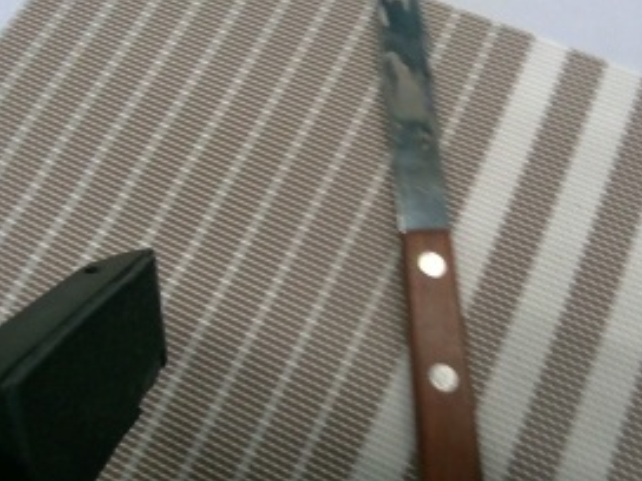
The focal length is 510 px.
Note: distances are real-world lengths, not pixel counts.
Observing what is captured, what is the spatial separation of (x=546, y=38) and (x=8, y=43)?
165 millimetres

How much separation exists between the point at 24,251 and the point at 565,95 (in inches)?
6.24

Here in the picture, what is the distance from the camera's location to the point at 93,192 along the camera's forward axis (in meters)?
0.150

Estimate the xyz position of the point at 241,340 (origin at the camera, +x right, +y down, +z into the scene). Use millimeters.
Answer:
(-20, 26, 135)

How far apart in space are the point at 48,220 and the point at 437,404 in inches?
4.56

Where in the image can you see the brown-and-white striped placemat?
[161, 140]

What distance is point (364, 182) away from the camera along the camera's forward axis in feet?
0.467

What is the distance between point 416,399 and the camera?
0.394 ft

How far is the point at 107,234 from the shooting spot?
146mm

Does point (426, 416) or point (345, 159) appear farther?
point (345, 159)

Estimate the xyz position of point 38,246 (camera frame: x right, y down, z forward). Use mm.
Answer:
(-77, 2, 147)

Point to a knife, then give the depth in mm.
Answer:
(433,331), 121 mm

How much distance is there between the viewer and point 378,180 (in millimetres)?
142

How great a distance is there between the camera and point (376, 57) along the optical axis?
152 millimetres

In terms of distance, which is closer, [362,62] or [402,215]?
[402,215]

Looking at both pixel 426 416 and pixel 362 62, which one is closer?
pixel 426 416

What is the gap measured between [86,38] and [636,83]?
16.7 centimetres

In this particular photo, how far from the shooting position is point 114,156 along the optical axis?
0.498 feet

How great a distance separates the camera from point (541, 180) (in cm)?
13.7
